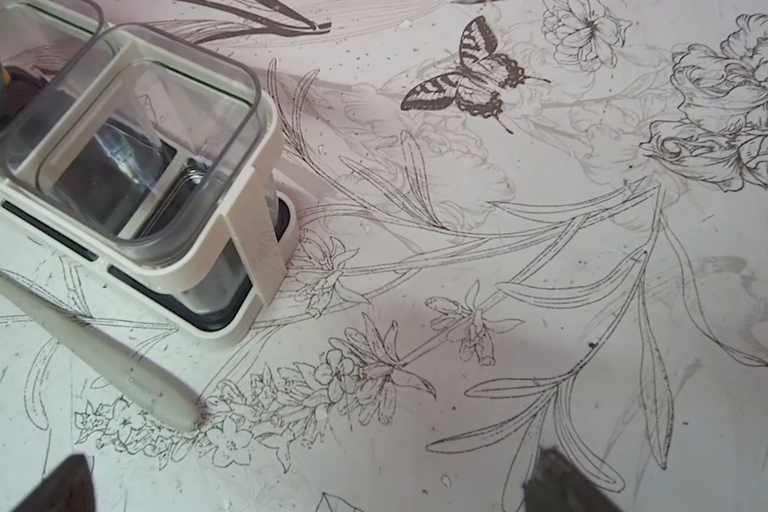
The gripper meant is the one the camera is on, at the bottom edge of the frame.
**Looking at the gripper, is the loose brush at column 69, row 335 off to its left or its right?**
left

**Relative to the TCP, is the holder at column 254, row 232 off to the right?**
no

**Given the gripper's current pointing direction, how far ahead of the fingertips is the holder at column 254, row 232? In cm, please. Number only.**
11.4

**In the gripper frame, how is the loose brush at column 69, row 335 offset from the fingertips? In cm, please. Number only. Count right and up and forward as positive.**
(-12.2, -8.4, 13.5)

